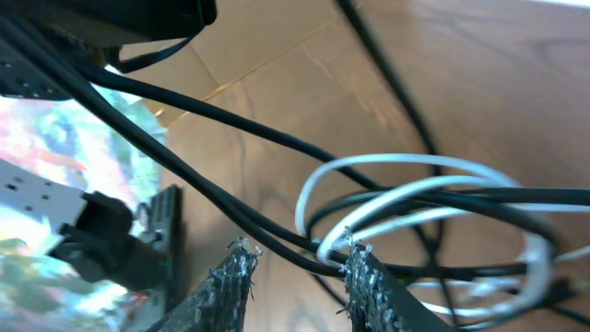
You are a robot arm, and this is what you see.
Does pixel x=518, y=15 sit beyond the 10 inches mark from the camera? yes
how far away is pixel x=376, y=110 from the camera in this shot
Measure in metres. ~0.505 metres
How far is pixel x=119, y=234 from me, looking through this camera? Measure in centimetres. ~37.8 centimetres
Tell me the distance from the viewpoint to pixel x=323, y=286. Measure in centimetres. ~33.8 centimetres
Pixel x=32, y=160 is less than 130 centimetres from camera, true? yes
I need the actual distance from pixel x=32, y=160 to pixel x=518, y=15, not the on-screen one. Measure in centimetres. ~123.2 centimetres
